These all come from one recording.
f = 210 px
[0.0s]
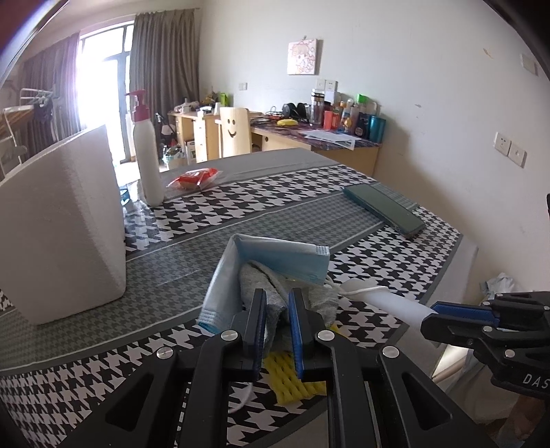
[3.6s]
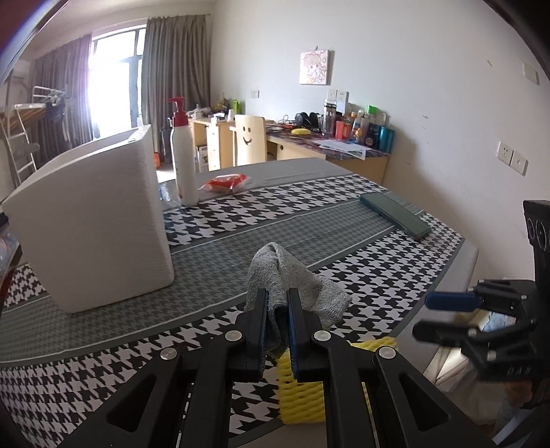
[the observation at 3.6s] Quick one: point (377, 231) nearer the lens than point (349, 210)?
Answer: Yes.
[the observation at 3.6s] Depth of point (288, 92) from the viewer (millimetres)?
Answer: I'd estimate 1513 millimeters.
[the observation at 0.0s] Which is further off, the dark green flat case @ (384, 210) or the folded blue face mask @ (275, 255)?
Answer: The dark green flat case is the more distant one.
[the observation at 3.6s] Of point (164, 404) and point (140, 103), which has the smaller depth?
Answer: The nearer one is point (164, 404).
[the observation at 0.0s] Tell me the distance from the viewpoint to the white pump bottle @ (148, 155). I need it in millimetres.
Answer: I'd estimate 263 millimeters.
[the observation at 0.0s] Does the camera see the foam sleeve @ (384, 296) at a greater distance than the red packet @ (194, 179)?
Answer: No.
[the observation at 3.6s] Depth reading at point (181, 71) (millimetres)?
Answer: Looks like 2382 millimeters.
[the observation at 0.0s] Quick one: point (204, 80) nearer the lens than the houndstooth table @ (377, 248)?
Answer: No.
